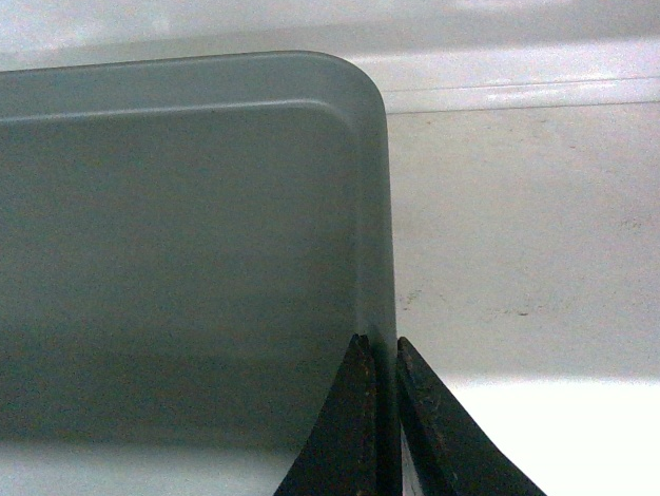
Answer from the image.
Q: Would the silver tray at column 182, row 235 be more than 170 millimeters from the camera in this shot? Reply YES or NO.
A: NO
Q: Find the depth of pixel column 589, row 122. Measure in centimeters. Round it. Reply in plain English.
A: The estimated depth of pixel column 589, row 122 from the camera is 30 centimeters.
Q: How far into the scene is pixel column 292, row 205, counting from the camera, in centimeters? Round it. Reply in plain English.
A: Pixel column 292, row 205 lies at roughly 13 centimeters from the camera.
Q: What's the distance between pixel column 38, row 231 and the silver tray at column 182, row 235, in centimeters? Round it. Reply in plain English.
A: A string stretched from pixel column 38, row 231 to the silver tray at column 182, row 235 would measure 5 centimeters.
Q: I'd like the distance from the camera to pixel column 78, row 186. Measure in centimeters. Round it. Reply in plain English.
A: Relative to the camera, pixel column 78, row 186 sits at a depth of 14 centimeters.
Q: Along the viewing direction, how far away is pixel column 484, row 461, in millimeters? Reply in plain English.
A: From where the picture was taken, pixel column 484, row 461 is about 64 millimeters away.
